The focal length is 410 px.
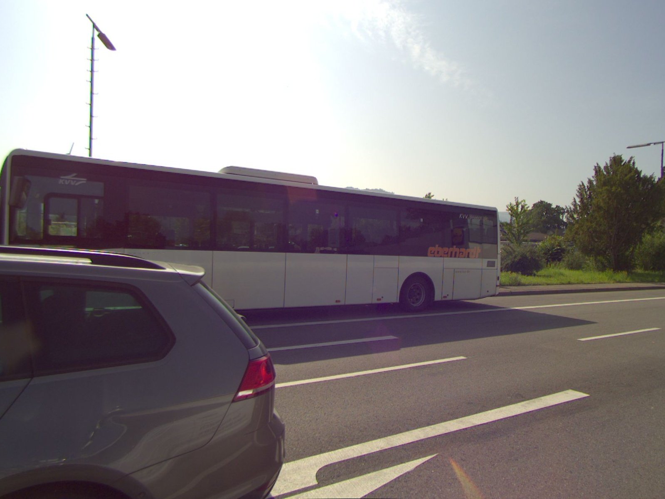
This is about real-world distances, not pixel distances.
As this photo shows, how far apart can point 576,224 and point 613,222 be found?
226 centimetres

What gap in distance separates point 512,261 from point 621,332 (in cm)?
1568

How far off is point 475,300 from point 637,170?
21499mm

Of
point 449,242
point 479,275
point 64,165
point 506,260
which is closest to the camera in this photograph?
point 64,165

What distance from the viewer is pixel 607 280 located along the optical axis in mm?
21813

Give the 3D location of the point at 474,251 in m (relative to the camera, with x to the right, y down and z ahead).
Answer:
(4.18, 0.05, 11.75)

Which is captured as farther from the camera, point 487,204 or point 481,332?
point 487,204

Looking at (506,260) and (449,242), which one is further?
(506,260)

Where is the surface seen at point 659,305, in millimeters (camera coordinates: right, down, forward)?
(10478, 1705, 12481)

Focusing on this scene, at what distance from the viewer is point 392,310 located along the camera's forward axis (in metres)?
10.2

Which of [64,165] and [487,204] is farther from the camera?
[487,204]

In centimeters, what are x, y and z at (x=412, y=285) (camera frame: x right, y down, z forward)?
(222, 95, 1108)

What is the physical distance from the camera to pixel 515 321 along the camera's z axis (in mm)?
9056

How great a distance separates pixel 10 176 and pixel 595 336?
10415 millimetres

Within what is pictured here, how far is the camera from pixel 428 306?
11057 mm

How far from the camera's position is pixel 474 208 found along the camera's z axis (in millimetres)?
11763

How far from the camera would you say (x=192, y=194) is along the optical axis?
1012 cm

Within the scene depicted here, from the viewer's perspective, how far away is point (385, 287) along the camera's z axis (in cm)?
1027

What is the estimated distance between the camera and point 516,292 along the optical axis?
15908 mm

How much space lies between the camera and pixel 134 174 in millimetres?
7633

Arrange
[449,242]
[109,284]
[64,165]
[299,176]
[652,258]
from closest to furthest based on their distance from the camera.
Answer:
1. [109,284]
2. [64,165]
3. [299,176]
4. [449,242]
5. [652,258]

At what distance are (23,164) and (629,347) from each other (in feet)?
33.7

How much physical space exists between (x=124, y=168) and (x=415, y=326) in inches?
243
